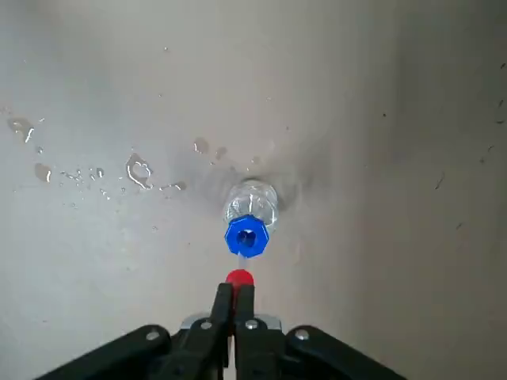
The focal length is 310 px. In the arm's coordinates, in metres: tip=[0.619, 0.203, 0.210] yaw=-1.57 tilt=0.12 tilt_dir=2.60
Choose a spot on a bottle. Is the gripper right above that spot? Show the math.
Bottle: pixel (250, 210)
Spot straight below the gripper: (251, 232)
Error right in the image ≈ -0.003 m
Error up in the image ≈ 0.012 m
Image right, in the arm's axes = (cos(yaw), sin(yaw)) = (cos(-1.57), sin(-1.57)) = (0.001, -1.000)
Image up, in the arm's axes = (-sin(yaw), cos(yaw)) = (1.000, 0.001)
Move = error right × image right + error up × image up = -0.003 × (0.001, -1.000) + 0.012 × (1.000, 0.001) = (0.012, 0.003) m
New position = tip + move = (0.619, 0.203) + (0.012, 0.003) = (0.631, 0.206) m
Distance to move = √(0.012² + 0.003²) = 0.012 m
Lined up (within 0.02 m)? 0.012 < 0.02, so yes
